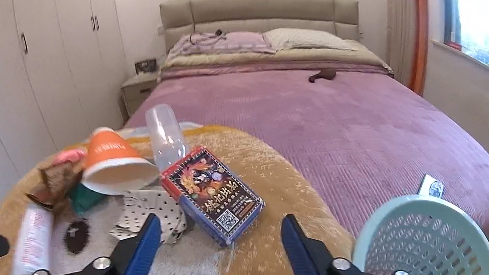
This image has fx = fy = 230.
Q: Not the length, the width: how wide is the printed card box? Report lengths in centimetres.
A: 6 cm
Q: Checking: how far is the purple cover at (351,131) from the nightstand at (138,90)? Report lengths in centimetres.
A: 186 cm
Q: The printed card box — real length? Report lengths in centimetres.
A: 9 cm
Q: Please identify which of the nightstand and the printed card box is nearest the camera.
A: the printed card box
